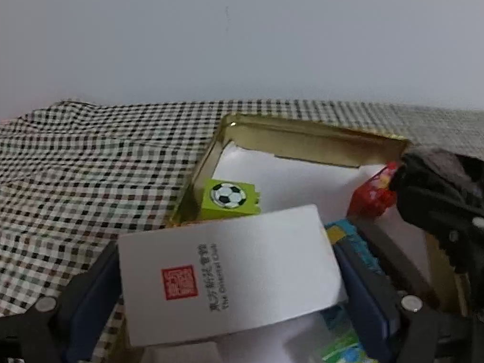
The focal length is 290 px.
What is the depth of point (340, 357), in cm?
12.7
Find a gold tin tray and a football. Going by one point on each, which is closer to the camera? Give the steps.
Gold tin tray: pixel (293, 139), depth ≈ 28.1 cm
Football: pixel (227, 195), depth ≈ 22.1 cm
Compare the depths: 22.1 < 28.1
Closer: football
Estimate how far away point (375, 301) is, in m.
0.07
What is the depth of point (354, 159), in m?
0.27
